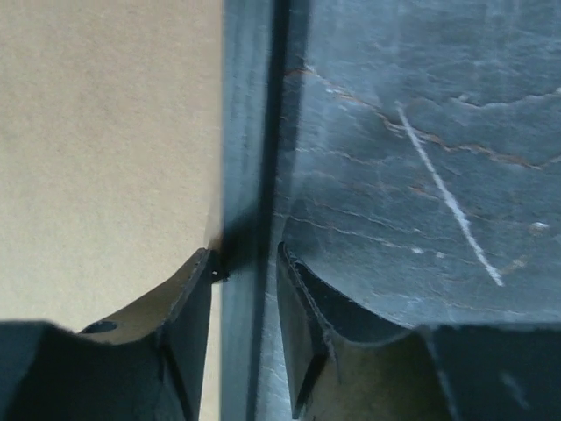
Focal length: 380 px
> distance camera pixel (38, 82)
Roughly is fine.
I'd say 14 cm.
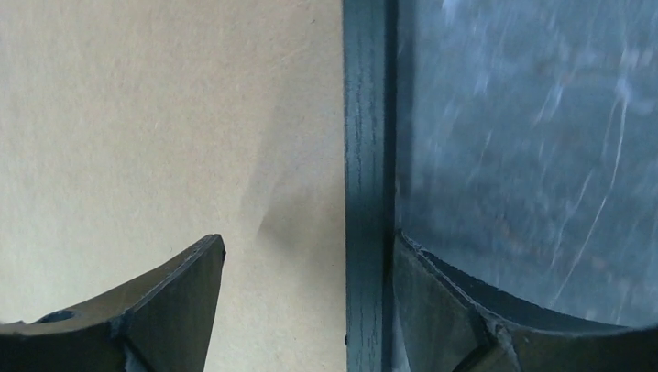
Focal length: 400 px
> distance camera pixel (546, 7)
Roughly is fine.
I'd say 12 cm.
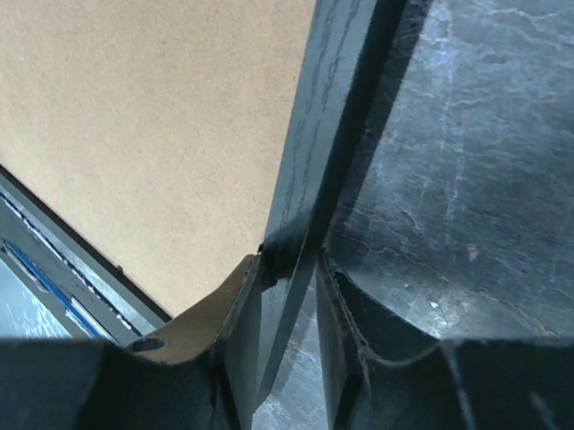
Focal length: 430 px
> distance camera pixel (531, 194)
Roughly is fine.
I'd say 10 cm.
